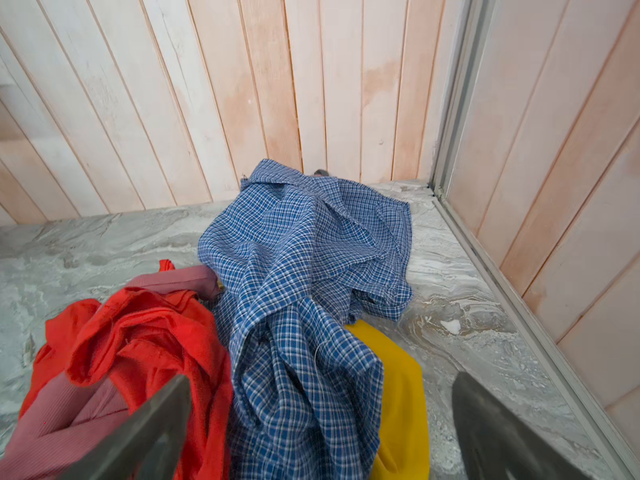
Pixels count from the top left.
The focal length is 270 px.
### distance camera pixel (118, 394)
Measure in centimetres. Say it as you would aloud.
twenty-two centimetres

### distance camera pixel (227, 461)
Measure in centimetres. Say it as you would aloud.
seventeen centimetres

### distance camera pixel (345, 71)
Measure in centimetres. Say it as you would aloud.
forty-five centimetres

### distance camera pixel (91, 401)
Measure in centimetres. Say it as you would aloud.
twenty-one centimetres

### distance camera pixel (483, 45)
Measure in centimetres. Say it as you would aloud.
forty centimetres

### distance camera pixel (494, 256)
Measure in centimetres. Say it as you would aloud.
forty-four centimetres

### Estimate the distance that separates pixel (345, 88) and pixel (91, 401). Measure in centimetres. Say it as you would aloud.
fifty centimetres

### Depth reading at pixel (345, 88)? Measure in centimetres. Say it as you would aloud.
forty-seven centimetres

